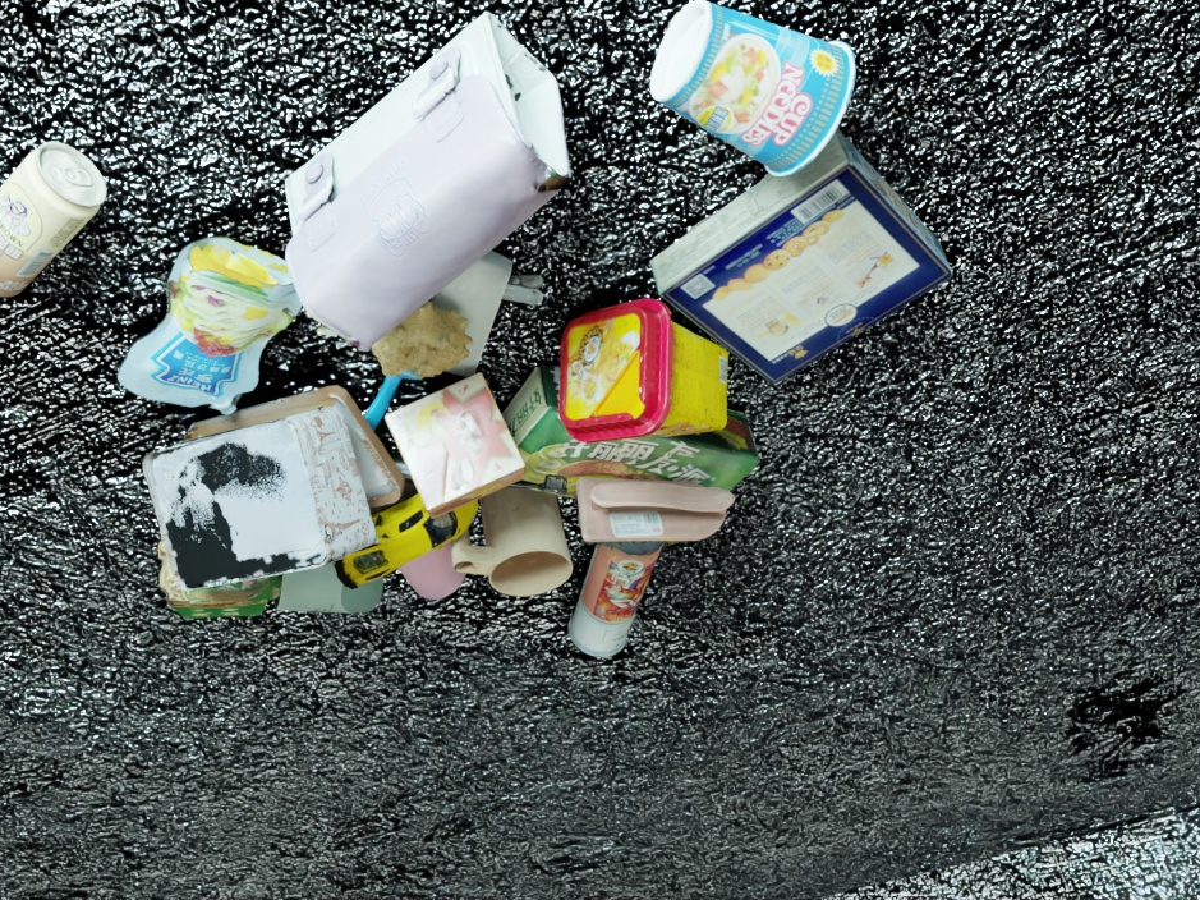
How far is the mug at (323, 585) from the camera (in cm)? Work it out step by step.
Edges: (280, 585), (383, 589)
Actual size across the line of sight: about 10.8 cm
Apparent size = sqrt((383 - 280)^2 + (589 - 585)^2) = 103 px
Focal length: about 1170 px
Depth = focal length * actual size / apparent size = 1170 * 10.8 / 103 = 122.7 cm
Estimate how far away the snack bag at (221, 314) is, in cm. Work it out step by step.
Edges: (256, 247), (175, 405)
Actual size across the line of sight: about 14.7 cm
Apparent size = sqrt((256 - 175)^2 + (405 - 247)^2) = 178 px
Depth = focal length * actual size / apparent size = 1170 * 14.7 / 178 = 96.6 cm
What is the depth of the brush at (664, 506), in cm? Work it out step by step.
Edges: (577, 501), (734, 501)
Actual size across the line of sight: about 14.8 cm
Apparent size = 734 - 577 = 157 px
Depth = focal length * actual size / apparent size = 1170 * 14.8 / 157 = 110.3 cm
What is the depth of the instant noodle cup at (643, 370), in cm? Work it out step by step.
Edges: (560, 370), (726, 370)
Actual size across the line of sight: about 14.4 cm
Apparent size = 726 - 560 = 166 px
Depth = focal length * actual size / apparent size = 1170 * 14.4 / 166 = 101.5 cm
